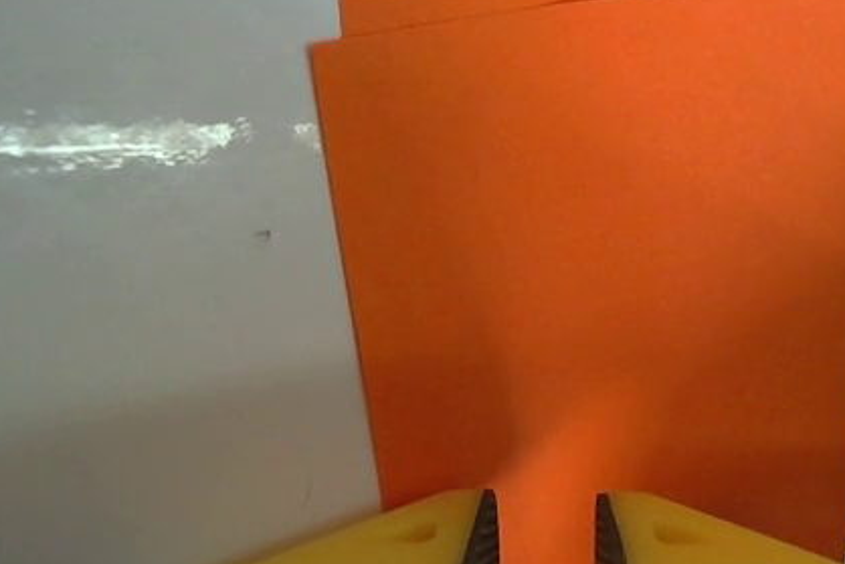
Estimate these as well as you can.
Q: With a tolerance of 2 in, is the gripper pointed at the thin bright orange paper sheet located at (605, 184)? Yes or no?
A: yes
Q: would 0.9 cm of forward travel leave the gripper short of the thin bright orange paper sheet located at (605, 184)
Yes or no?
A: yes
